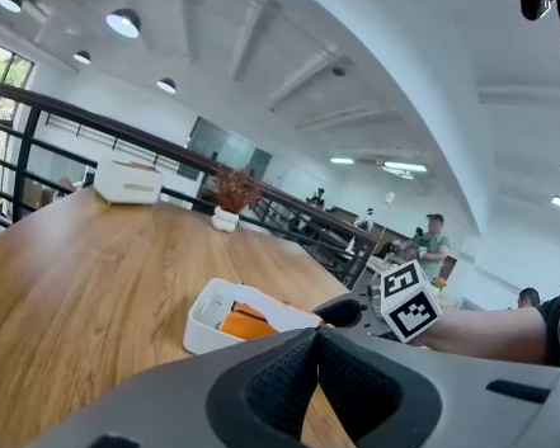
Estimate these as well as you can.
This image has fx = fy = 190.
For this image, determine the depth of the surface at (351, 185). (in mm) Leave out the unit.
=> 6932
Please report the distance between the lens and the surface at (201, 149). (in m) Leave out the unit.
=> 6.628
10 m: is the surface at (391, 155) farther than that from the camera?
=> no
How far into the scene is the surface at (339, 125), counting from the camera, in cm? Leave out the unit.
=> 526.9
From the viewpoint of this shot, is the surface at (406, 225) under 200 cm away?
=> no
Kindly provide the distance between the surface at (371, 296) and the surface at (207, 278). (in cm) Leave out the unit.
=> 36.2
